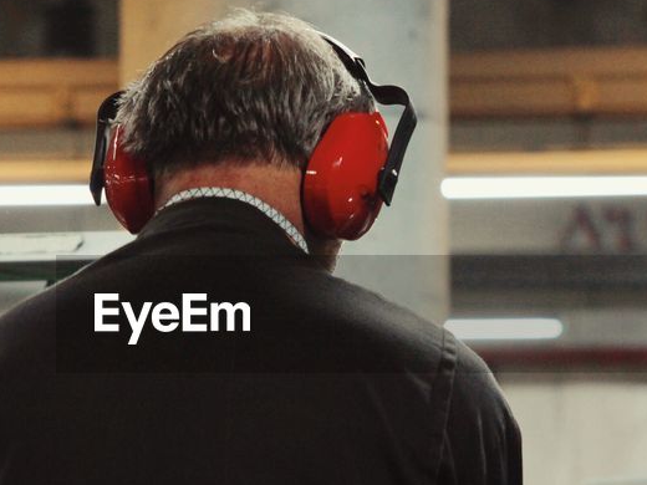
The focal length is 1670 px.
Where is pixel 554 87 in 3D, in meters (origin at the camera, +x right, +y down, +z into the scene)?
(1.33, -0.89, 9.68)

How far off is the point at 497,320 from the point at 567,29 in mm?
4667

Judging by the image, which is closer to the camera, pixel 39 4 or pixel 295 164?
pixel 295 164

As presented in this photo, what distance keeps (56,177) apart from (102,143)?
802cm

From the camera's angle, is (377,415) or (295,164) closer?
(377,415)

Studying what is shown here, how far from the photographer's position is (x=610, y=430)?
1627cm

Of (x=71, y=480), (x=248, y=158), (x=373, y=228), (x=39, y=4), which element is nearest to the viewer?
(x=71, y=480)

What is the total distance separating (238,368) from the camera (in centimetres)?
142

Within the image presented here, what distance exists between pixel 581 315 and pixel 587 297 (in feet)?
1.38

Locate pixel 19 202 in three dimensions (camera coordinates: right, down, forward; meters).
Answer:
(-1.78, -0.24, 9.76)

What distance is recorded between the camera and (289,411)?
4.56ft

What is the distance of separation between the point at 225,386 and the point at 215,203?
309 mm

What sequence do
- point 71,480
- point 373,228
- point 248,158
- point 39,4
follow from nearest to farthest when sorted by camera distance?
point 71,480
point 248,158
point 373,228
point 39,4

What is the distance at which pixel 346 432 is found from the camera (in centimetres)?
140

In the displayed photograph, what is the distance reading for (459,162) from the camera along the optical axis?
984cm

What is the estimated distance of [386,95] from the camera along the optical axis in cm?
191

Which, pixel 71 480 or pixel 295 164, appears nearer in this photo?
pixel 71 480

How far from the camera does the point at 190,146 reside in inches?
66.8

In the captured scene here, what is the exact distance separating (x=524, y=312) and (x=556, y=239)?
11.1 feet

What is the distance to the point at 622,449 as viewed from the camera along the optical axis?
1620 cm

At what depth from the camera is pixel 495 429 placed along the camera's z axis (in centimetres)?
146

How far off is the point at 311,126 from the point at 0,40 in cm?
1005

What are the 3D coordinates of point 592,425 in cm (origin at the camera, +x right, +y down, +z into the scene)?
(264, 180, 1630)
